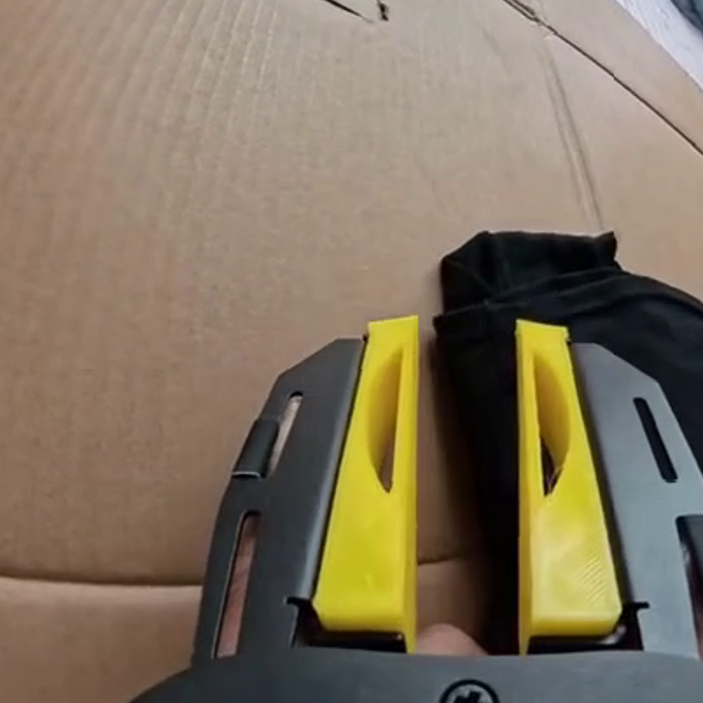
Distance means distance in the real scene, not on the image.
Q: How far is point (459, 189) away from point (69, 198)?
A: 313 mm
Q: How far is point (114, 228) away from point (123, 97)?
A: 97 mm
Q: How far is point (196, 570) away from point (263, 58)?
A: 356 mm
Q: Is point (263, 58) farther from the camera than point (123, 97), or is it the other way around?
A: point (263, 58)
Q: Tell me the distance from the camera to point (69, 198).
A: 253 mm
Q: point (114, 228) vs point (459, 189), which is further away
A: point (459, 189)
